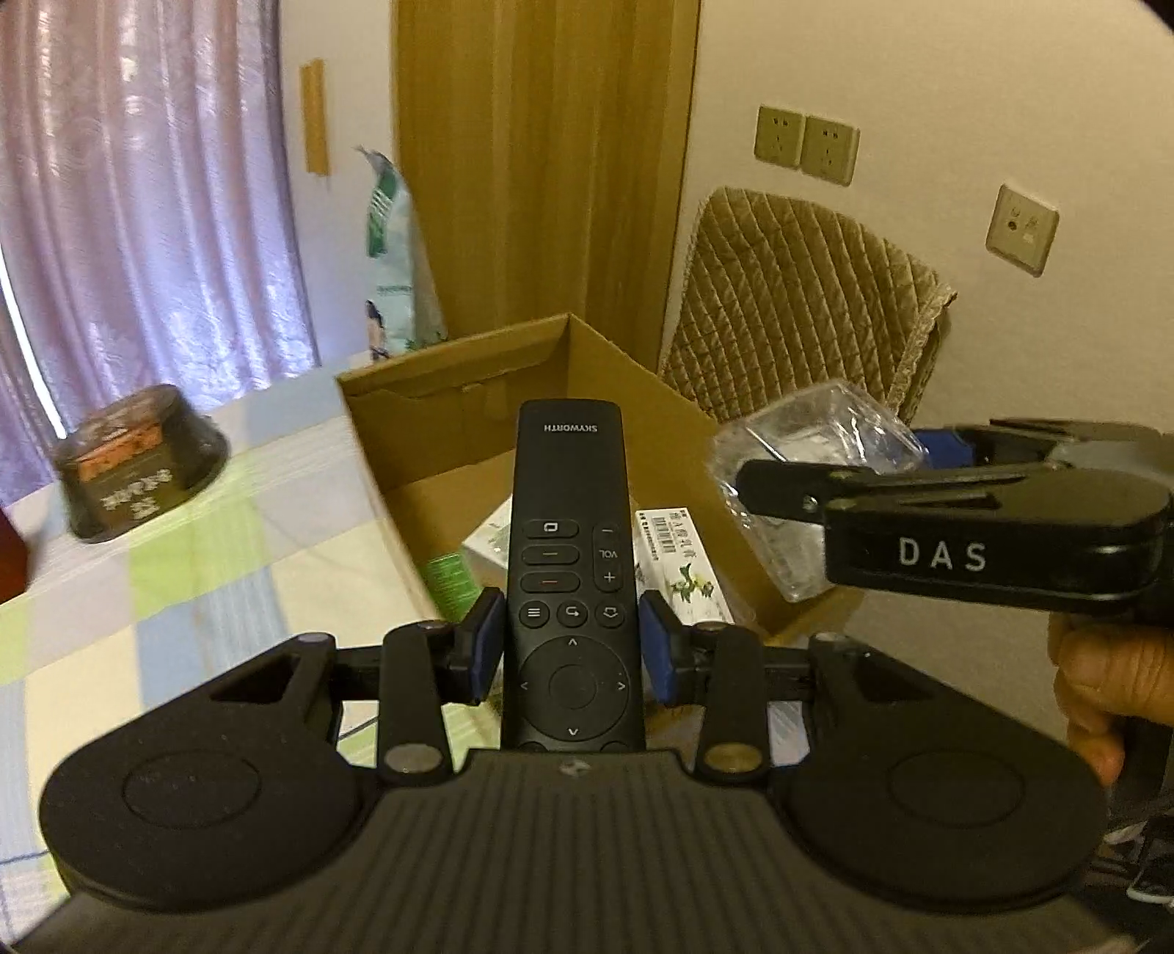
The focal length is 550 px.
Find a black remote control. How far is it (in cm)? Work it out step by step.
Position in the image: (571, 557)
Opposite edges: (508, 575), (633, 575)
Apparent size = 633 − 508 = 125 px
Actual size ≈ 3.6 cm
Distance from the camera = focal length × actual size ÷ apparent size = 550 × 3.6 ÷ 125 = 15.8 cm
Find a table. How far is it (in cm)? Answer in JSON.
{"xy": [191, 587], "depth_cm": 37.1}
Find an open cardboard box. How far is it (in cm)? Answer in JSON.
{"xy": [469, 410], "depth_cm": 46.4}
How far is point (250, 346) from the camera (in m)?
1.268
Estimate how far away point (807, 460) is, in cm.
17.9
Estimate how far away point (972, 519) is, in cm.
8.4
